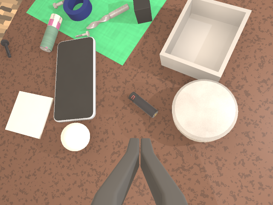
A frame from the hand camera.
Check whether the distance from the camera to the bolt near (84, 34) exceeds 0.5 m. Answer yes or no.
no
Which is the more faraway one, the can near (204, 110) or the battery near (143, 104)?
the battery
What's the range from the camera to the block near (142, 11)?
approx. 0.33 m
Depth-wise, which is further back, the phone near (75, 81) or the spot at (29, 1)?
the spot at (29, 1)
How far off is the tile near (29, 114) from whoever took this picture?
approx. 0.35 m
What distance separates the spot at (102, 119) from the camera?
approx. 0.33 m
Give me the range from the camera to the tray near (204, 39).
approx. 0.33 m
